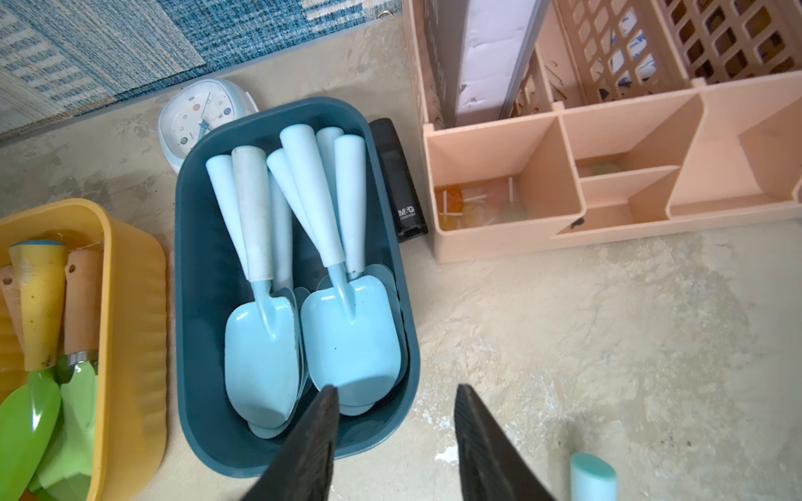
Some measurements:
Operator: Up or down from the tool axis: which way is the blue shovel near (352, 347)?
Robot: down
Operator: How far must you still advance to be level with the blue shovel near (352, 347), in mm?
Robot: 103
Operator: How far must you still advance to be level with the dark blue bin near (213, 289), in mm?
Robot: 131
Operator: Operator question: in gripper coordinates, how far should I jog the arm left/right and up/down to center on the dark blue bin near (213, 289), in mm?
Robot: 154 left, 45 down
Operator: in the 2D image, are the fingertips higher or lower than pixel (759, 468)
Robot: higher
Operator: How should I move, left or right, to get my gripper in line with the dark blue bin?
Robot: left
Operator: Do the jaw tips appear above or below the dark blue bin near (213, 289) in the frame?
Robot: below
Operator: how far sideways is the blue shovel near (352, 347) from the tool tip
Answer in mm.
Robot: 36 left
